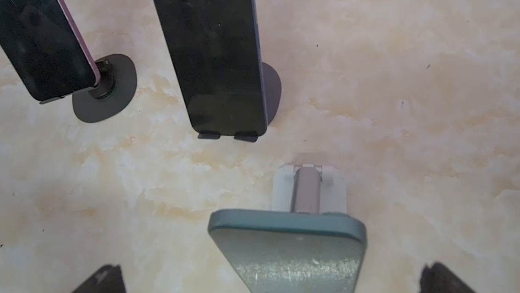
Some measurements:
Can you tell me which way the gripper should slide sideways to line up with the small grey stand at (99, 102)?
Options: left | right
left
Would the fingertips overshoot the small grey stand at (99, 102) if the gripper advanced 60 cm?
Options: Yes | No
Yes
